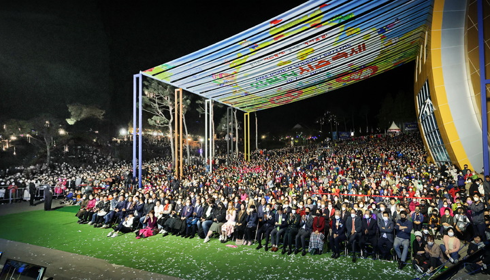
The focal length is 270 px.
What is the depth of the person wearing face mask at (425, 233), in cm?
604.3
